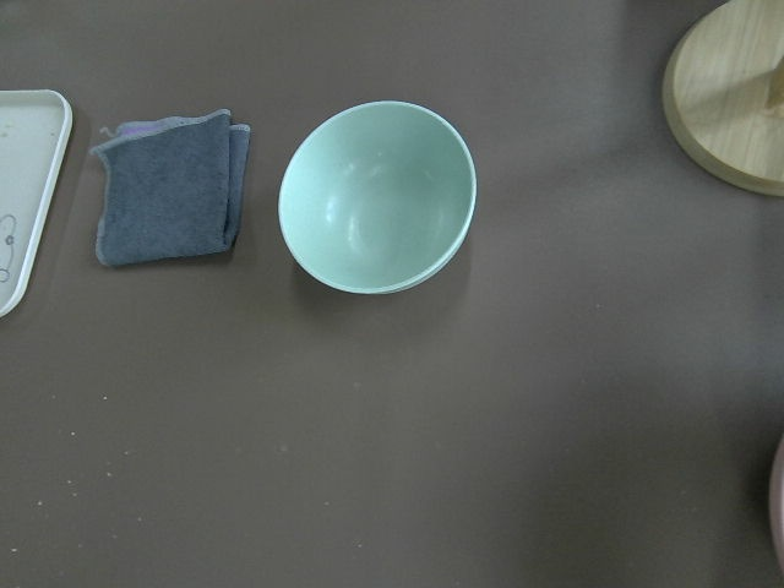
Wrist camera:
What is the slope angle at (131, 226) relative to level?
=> 1 degree
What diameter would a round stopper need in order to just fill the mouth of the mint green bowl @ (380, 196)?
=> 126 millimeters
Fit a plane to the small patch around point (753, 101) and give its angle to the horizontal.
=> 1 degree
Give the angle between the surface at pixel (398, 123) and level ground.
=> 63 degrees
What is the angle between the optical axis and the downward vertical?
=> 21 degrees
